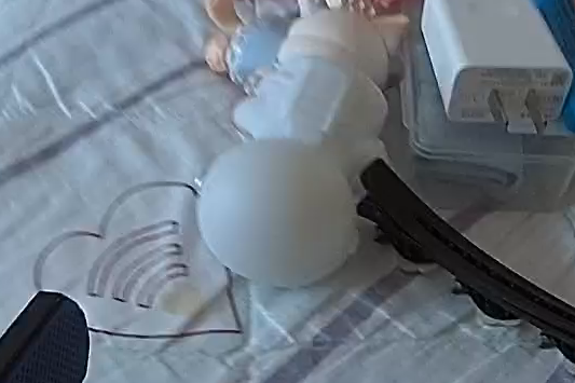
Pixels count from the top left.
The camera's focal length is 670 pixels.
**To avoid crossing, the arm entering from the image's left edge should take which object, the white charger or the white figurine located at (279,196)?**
the white figurine

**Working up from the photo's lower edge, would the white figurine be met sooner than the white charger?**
yes

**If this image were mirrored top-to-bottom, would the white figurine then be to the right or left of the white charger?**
left

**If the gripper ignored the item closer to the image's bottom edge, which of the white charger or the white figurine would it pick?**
the white charger

